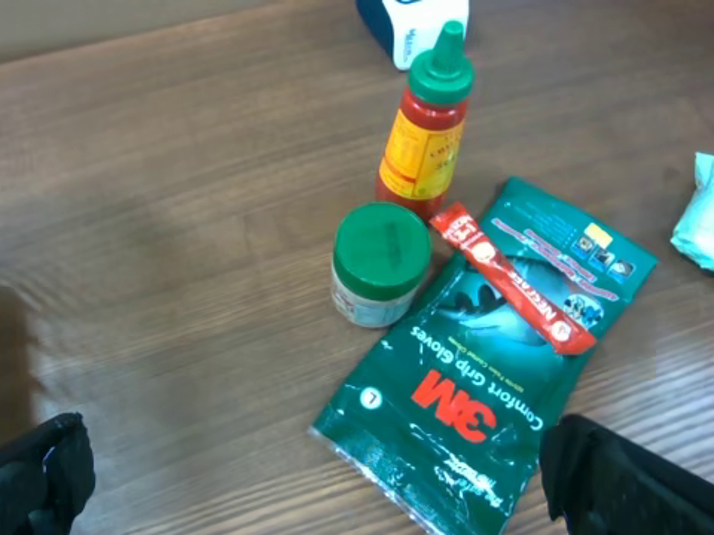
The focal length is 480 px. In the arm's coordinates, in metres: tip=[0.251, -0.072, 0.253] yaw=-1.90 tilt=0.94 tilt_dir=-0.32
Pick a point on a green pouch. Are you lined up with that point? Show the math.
Green pouch: at (469, 404)
Where the gripper would land, going straight down: (325, 496)
Gap right in the picture ~ 0.103 m
Gap up in the picture ~ 0.060 m
Picture right, in the arm's axes = (cos(yaw), sin(yaw)) = (cos(-1.90), sin(-1.90)) = (-0.323, -0.946)
Picture up, in the arm's axes = (-sin(yaw), cos(yaw)) = (0.946, -0.323)
Move = gap right * picture right + gap up * picture up = 0.103 * (-0.323, -0.946) + 0.060 * (0.946, -0.323) = (0.023, -0.117) m
Target = tip + move = (0.251, -0.072) + (0.023, -0.117) = (0.274, -0.189) m
Distance to move = sqrt(0.023**2 + (-0.117)**2) = 0.119 m
Lined up (within 0.02 m)? 0.119 >= 0.02, so no
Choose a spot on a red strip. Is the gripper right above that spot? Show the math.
Red strip: at (512, 278)
Where the gripper would land, going straight down: (325, 496)
Gap right in the picture ~ 0.150 m
Gap up in the picture ~ 0.159 m
Picture right, in the arm's axes = (cos(yaw), sin(yaw)) = (cos(-1.90), sin(-1.90)) = (-0.323, -0.946)
Picture up, in the arm's axes = (-sin(yaw), cos(yaw)) = (0.946, -0.323)
Move = gap right * picture right + gap up * picture up = 0.150 * (-0.323, -0.946) + 0.159 * (0.946, -0.323) = (0.102, -0.193) m
Target = tip + move = (0.251, -0.072) + (0.102, -0.193) = (0.353, -0.265) m
Distance to move = sqrt(0.102**2 + (-0.193)**2) = 0.218 m
Lined up (within 0.02 m)? 0.218 >= 0.02, so no
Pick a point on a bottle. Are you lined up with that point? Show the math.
Bottle: at (420, 141)
Where the gripper would land, going straight down: (325, 496)
Gap right in the picture ~ 0.065 m
Gap up in the picture ~ 0.221 m
Picture right, in the arm's axes = (cos(yaw), sin(yaw)) = (cos(-1.90), sin(-1.90)) = (-0.323, -0.946)
Picture up, in the arm's axes = (-sin(yaw), cos(yaw)) = (0.946, -0.323)
Move = gap right * picture right + gap up * picture up = 0.065 * (-0.323, -0.946) + 0.221 * (0.946, -0.323) = (0.188, -0.133) m
Target = tip + move = (0.251, -0.072) + (0.188, -0.133) = (0.439, -0.205) m
Distance to move = sqrt(0.188**2 + (-0.133)**2) = 0.230 m
Lined up (within 0.02 m)? 0.230 >= 0.02, so no
